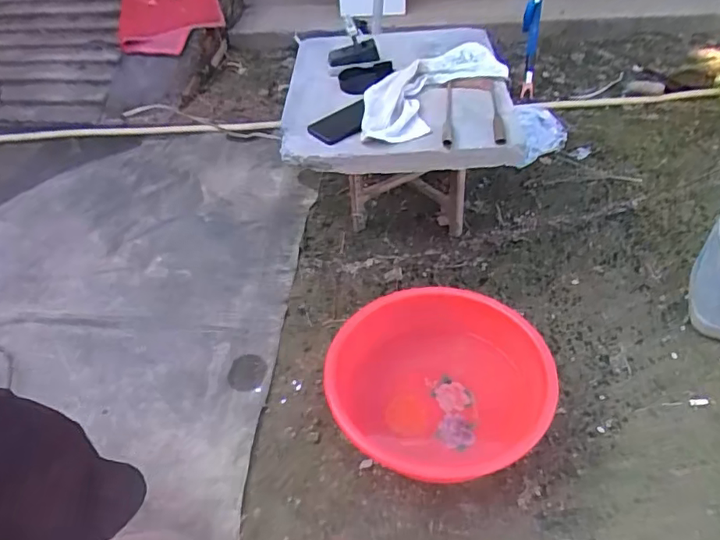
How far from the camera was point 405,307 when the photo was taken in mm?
1034

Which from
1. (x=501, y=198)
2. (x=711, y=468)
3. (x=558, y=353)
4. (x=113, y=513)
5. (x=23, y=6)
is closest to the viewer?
(x=113, y=513)

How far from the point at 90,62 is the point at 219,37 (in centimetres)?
51.4

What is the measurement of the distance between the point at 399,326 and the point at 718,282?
56.4 cm

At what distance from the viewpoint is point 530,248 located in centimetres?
125.0

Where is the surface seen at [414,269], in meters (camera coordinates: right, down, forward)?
(0.124, -0.001, 1.244)

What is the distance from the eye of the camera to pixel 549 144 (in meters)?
1.487

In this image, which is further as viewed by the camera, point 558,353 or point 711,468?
point 558,353

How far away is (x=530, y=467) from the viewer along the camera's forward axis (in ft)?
2.979

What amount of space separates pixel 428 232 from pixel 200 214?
0.599m

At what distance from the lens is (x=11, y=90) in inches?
79.41

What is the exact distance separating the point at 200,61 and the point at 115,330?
1.242 meters

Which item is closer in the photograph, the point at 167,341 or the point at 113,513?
the point at 113,513

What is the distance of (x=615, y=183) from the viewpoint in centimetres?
136.8

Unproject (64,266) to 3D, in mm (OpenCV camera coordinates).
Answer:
(-718, -9, 1335)

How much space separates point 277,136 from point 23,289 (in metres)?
0.779

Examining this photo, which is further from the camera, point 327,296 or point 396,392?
point 327,296

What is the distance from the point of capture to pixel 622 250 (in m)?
1.217

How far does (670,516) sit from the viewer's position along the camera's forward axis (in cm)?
83.0

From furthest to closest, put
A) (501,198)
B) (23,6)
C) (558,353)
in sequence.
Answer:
1. (23,6)
2. (501,198)
3. (558,353)

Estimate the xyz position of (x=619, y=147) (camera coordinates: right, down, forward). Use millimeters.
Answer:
(686, -322, 1450)

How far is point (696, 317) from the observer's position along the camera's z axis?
40.96 inches

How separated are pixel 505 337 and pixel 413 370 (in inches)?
7.02
